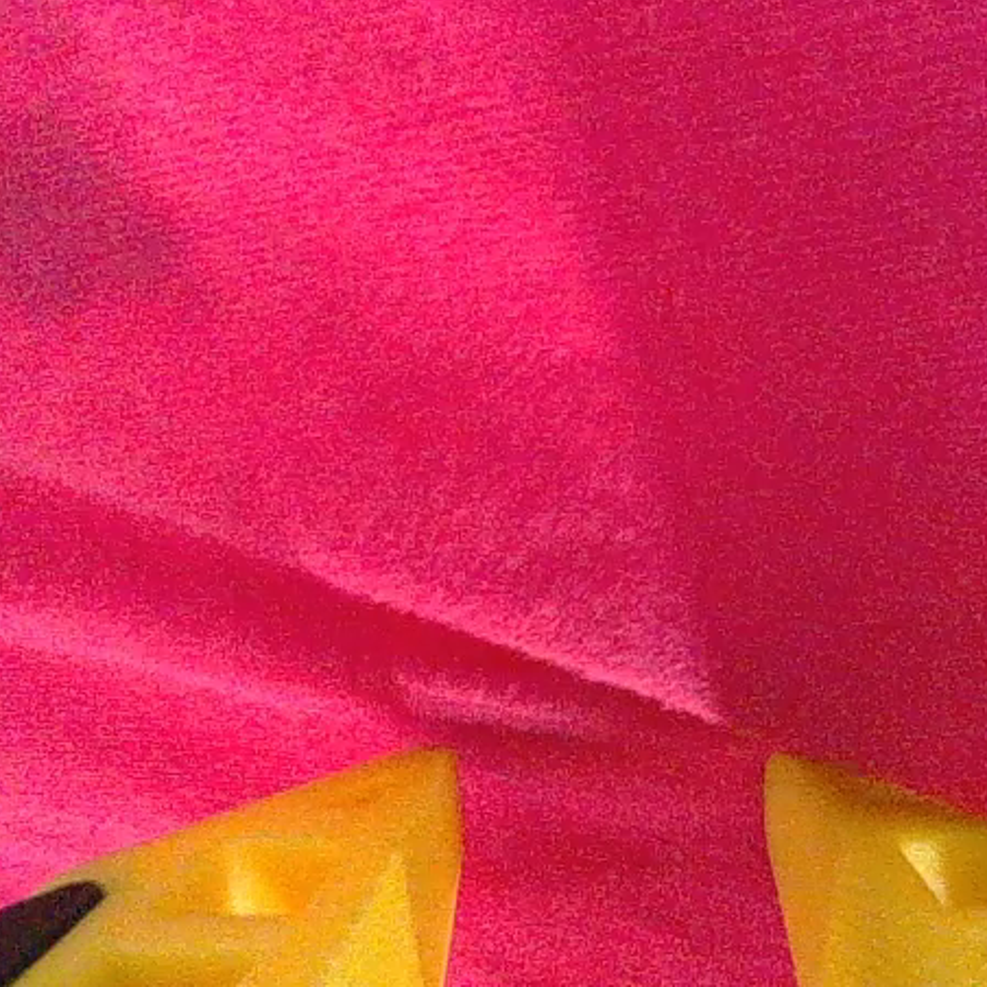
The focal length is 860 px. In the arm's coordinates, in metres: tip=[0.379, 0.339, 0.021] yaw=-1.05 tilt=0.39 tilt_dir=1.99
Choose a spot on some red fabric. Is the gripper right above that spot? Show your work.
Red fabric: at (614, 267)
Where the gripper would land: (622, 780)
Offset right in the picture ≈ 0.000 m
Offset up in the picture ≈ 0.056 m
Picture right, in the arm's axes = (cos(yaw), sin(yaw)) = (cos(-1.05), sin(-1.05)) = (0.498, -0.867)
Picture up, in the arm's axes = (-sin(yaw), cos(yaw)) = (0.867, 0.498)
Move = offset right * picture right + offset up * picture up = 0.000 * (0.498, -0.867) + 0.056 * (0.867, 0.498) = (0.049, 0.028) m
New position = tip + move = (0.379, 0.339) + (0.049, 0.028) = (0.428, 0.367) m
Length of the move = sqrt(0.049^2 + 0.028^2) = 0.056 m
Lined up (within 0.02 m)? 0.056 >= 0.02, so no
